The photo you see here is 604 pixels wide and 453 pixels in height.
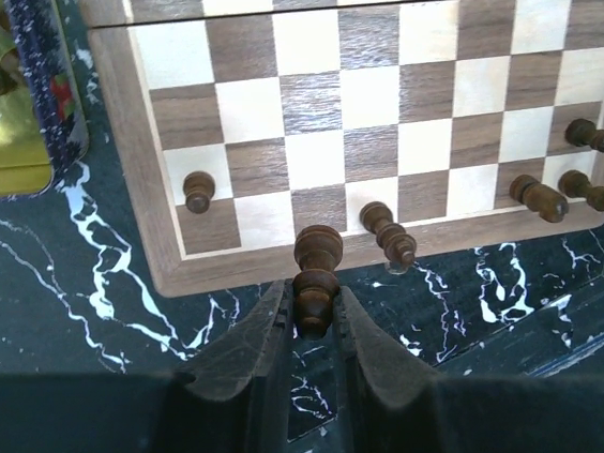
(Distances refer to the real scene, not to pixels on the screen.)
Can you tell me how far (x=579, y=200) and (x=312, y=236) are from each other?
217mm

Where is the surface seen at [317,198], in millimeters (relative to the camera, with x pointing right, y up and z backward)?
(9, 15, -257)

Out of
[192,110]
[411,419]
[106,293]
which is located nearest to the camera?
[411,419]

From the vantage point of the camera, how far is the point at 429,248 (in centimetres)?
28.3

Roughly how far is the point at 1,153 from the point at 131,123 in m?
0.075

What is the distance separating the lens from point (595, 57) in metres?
0.246

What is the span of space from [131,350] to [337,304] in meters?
0.234

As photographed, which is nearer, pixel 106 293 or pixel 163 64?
pixel 163 64

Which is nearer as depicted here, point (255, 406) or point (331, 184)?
point (255, 406)

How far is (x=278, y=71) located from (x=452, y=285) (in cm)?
19.7

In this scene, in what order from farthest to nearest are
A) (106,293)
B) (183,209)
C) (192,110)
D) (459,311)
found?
(459,311), (106,293), (183,209), (192,110)

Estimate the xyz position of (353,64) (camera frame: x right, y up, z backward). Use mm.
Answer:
(26, 80, -229)

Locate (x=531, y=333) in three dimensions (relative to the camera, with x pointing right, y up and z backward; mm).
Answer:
(185, -86, -363)

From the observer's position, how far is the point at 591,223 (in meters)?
0.295

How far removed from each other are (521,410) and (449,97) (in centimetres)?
23.6

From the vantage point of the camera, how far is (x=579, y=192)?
0.867 feet

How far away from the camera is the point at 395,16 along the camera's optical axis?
0.222 m

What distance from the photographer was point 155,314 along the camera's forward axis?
0.301 m

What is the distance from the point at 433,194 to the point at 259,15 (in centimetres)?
13.4

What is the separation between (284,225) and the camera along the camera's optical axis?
26.1cm

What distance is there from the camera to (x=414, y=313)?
33.5cm

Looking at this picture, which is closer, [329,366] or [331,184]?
[331,184]

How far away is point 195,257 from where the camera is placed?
10.26 inches
